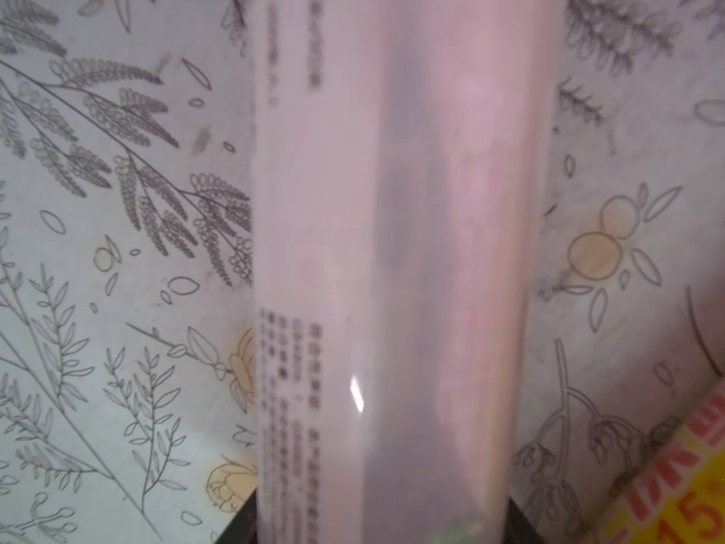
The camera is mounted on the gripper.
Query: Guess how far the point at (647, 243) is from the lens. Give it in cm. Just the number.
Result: 7.8
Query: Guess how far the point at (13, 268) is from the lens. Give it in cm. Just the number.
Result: 10.4
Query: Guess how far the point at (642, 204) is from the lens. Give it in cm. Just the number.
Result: 7.7
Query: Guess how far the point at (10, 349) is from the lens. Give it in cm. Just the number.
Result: 10.8
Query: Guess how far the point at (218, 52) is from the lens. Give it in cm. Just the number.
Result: 8.7
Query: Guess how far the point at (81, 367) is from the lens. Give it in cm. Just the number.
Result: 10.6
